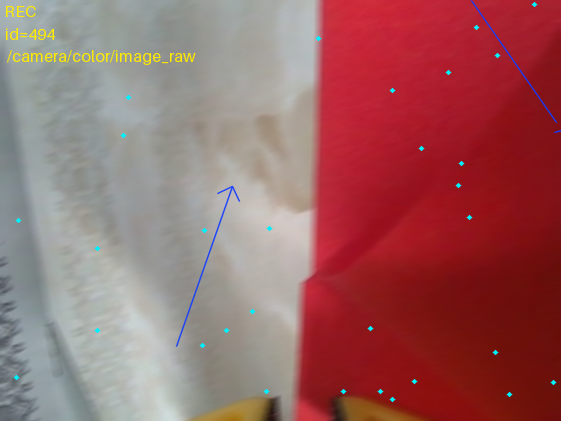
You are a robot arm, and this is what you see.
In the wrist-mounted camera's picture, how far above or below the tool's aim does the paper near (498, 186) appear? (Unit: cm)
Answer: Up: 5.2 centimetres
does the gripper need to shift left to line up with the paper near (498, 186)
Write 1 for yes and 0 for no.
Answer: 0
